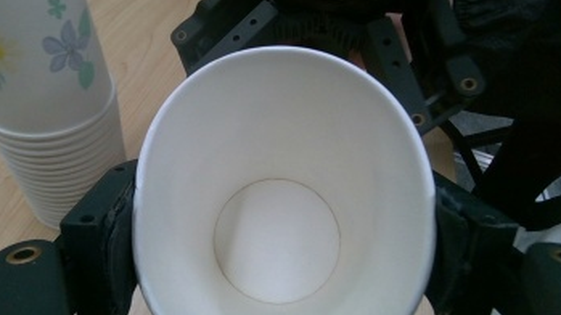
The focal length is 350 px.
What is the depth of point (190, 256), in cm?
10.1
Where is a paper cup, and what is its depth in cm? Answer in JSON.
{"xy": [285, 208], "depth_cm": 13.5}
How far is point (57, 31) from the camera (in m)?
0.149
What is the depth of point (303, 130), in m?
0.106
